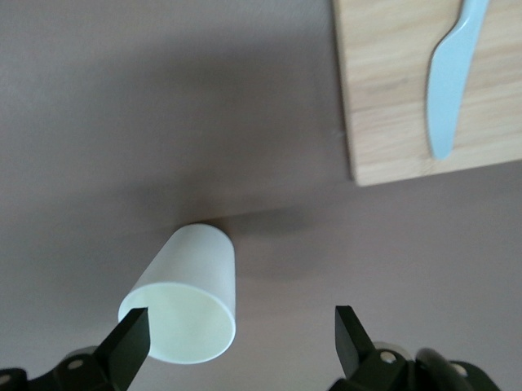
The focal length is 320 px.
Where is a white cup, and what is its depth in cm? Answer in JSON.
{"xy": [182, 297], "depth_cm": 25.5}
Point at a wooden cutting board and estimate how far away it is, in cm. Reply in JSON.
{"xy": [388, 38], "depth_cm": 18.4}
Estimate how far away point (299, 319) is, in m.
0.31
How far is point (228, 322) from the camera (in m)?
0.22
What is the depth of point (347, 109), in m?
0.21
